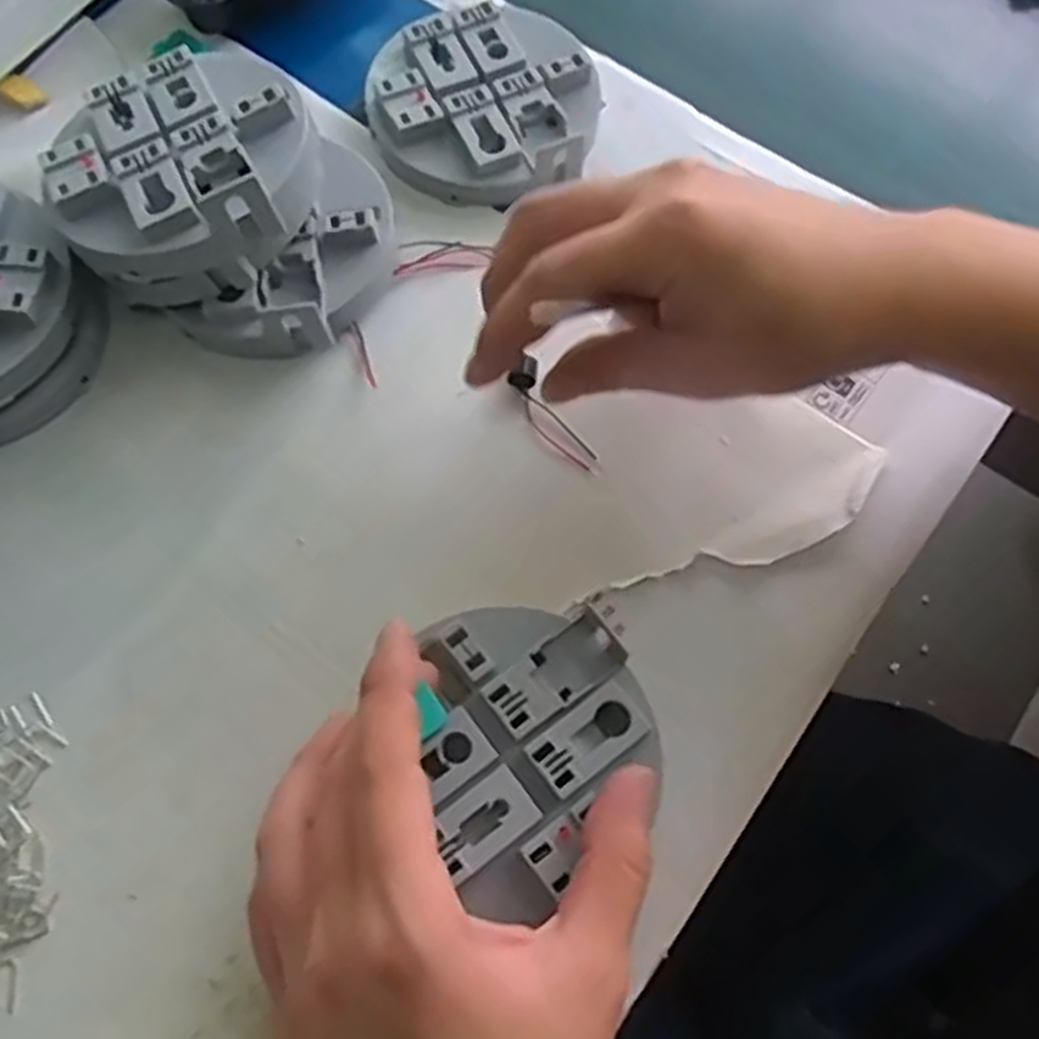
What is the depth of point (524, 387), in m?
0.367
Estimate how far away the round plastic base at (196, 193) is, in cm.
35.9
